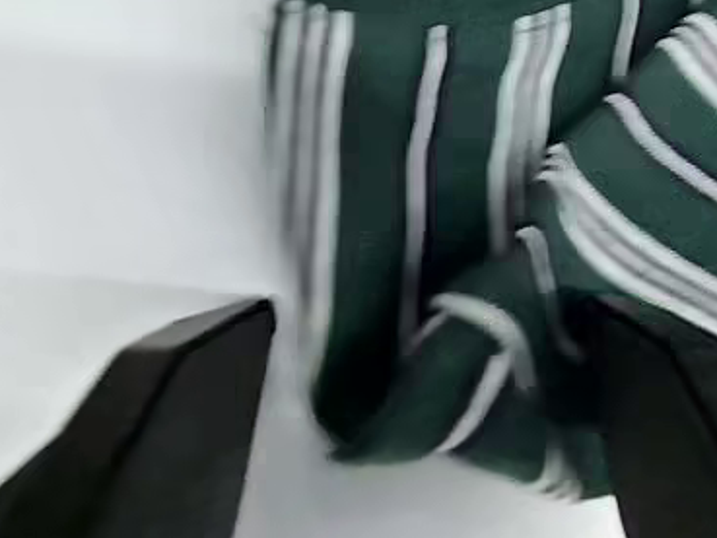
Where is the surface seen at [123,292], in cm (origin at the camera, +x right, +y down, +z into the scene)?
(-4.2, 0.4, 11.6)

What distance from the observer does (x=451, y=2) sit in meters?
0.115

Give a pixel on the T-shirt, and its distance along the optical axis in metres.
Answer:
[455,317], 0.090 metres

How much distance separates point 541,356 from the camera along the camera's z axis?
87 mm

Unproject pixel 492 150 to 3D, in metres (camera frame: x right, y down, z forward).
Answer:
(0.025, -0.023, 0.109)

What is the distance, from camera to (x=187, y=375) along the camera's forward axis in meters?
0.075

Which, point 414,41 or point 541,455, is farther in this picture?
point 414,41

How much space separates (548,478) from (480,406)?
16mm

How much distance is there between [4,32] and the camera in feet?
0.436

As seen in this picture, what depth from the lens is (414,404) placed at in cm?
8.8

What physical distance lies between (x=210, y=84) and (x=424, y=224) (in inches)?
2.11

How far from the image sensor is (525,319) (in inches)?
3.50

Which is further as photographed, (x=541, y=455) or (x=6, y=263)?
(x=6, y=263)

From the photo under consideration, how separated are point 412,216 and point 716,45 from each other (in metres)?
0.068

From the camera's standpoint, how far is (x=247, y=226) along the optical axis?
0.375 ft

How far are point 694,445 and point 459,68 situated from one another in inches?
3.10

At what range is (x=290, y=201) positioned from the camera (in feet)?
0.365

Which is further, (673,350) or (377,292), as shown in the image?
(377,292)
